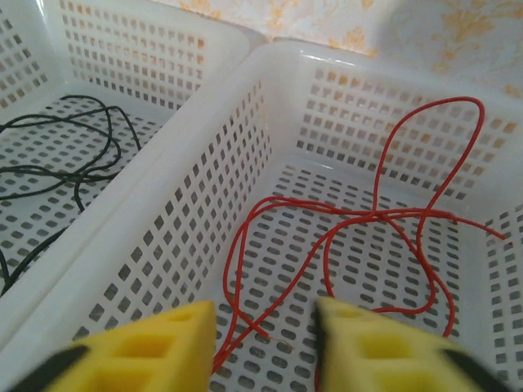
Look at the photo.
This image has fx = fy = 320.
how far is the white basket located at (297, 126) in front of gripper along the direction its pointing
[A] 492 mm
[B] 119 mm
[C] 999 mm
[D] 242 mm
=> D
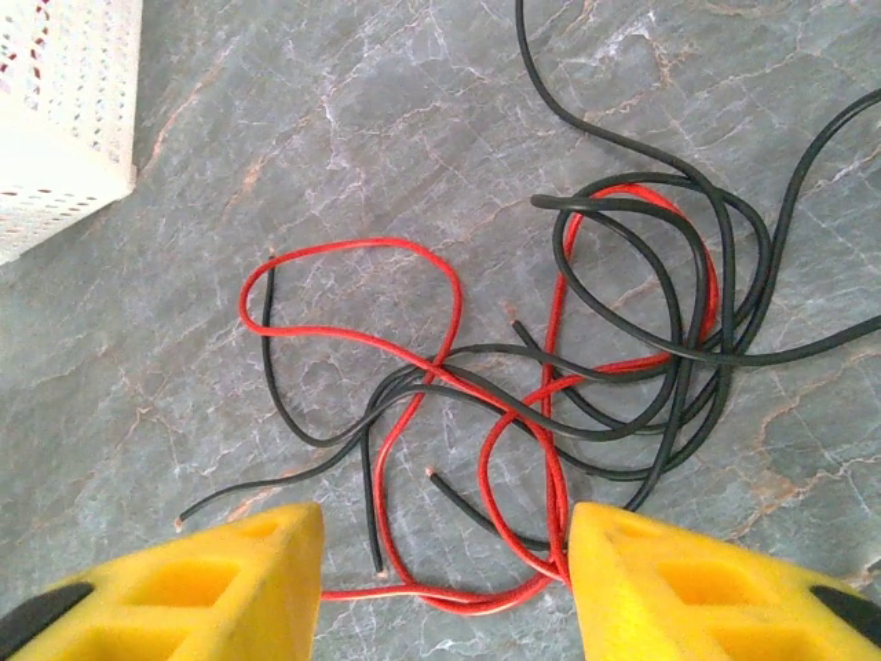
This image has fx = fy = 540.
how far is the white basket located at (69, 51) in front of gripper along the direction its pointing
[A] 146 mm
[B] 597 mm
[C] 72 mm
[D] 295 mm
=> D
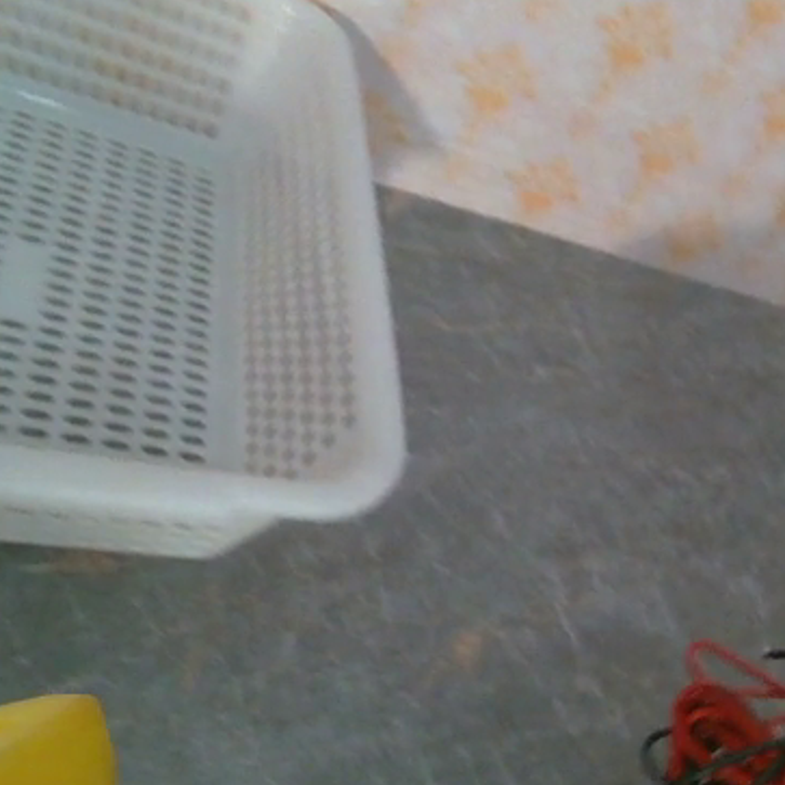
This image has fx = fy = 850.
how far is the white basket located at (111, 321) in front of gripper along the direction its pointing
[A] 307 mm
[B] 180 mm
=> A
